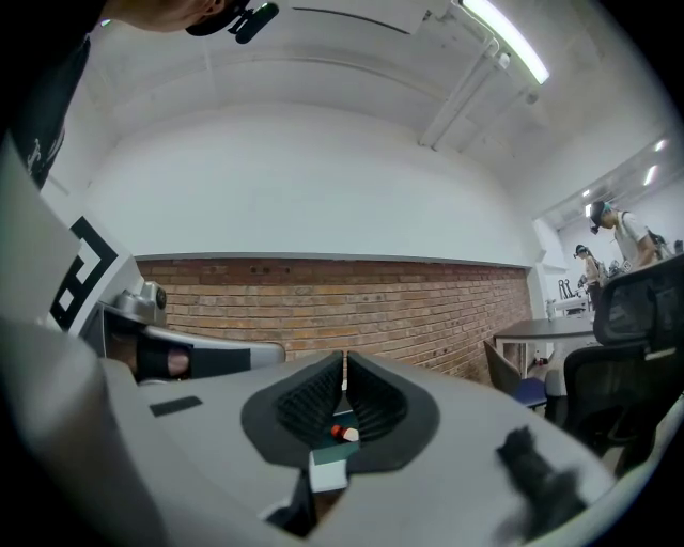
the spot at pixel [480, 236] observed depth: 123.9 centimetres
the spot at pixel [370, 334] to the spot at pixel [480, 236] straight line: 137.3 centimetres
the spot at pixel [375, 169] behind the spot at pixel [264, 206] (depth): 29.1 centimetres
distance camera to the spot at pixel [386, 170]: 113.6 centimetres
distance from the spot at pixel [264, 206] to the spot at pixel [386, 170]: 95.4 centimetres
